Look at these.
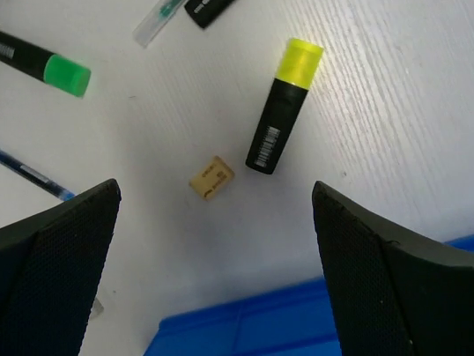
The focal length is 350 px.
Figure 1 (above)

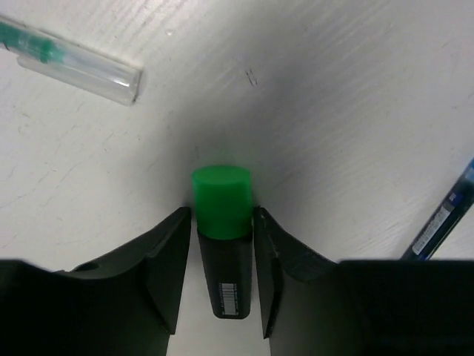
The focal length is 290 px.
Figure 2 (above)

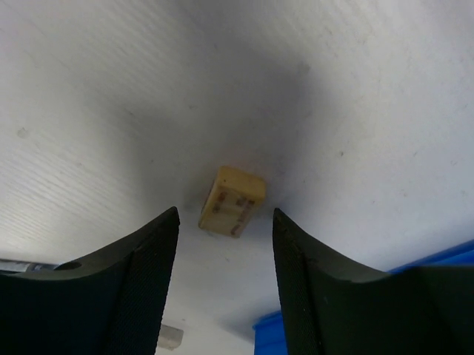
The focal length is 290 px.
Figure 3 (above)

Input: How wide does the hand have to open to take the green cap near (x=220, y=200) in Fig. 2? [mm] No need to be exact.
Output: Roughly 27 mm.
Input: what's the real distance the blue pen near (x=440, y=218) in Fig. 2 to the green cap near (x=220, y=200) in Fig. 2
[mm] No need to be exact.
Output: About 112 mm apart.
